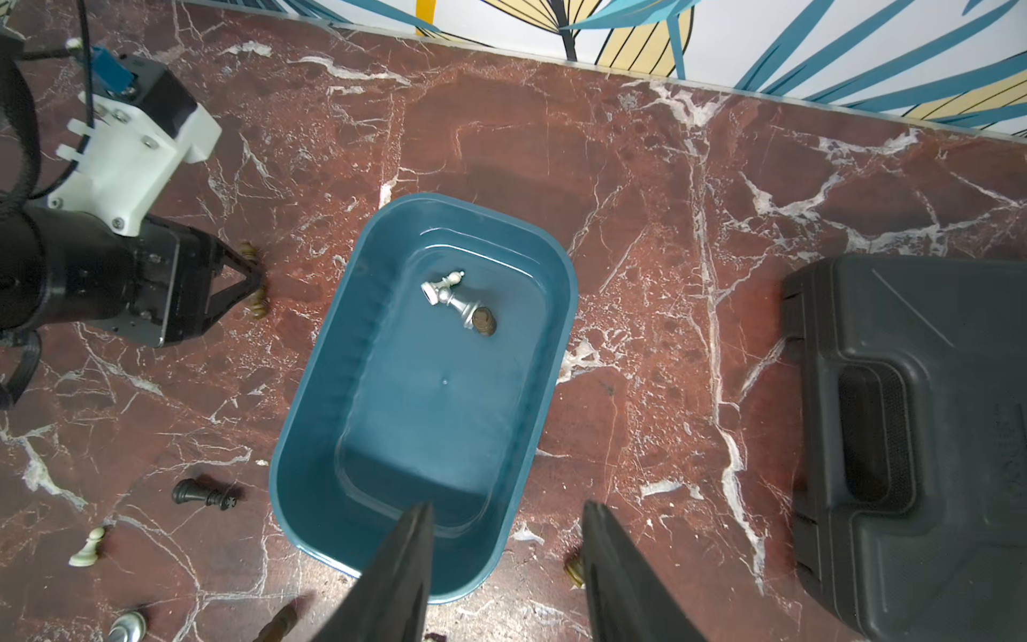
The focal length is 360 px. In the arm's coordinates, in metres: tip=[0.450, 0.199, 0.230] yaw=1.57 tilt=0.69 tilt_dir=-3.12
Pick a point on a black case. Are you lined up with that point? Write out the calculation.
Black case: at (911, 433)
Going straight down, the gripper lands at: (510, 441)
Error right in the image ≈ 0.261 m
Error up in the image ≈ 0.012 m
Image right, in the arm's axes = (cos(yaw), sin(yaw)) = (cos(1.57), sin(1.57)) = (0.001, 1.000)
Image up, in the arm's axes = (-sin(yaw), cos(yaw)) = (-1.000, 0.001)
Move = error right × image right + error up × image up = 0.261 × (0.001, 1.000) + 0.012 × (-1.000, 0.001) = (-0.012, 0.261) m
Goal = tip + move = (0.450, 0.199) + (-0.012, 0.261) = (0.438, 0.460) m
Distance to move = √((-0.012)² + 0.261²) = 0.261 m
Lined up (within 0.02 m)? 0.261 ≥ 0.02, so no
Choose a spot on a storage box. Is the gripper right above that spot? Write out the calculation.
Storage box: at (316, 377)
Going straight down, the gripper lands at: (510, 441)
Error right in the image ≈ -0.141 m
Error up in the image ≈ 0.045 m
Image right, in the arm's axes = (cos(yaw), sin(yaw)) = (cos(1.57), sin(1.57)) = (0.001, 1.000)
Image up, in the arm's axes = (-sin(yaw), cos(yaw)) = (-1.000, 0.001)
Move = error right × image right + error up × image up = -0.141 × (0.001, 1.000) + 0.045 × (-1.000, 0.001) = (-0.045, -0.141) m
Goal = tip + move = (0.450, 0.199) + (-0.045, -0.141) = (0.405, 0.058) m
Distance to move = √((-0.045)² + (-0.141)²) = 0.148 m
Lined up (within 0.02 m)? 0.148 ≥ 0.02, so no
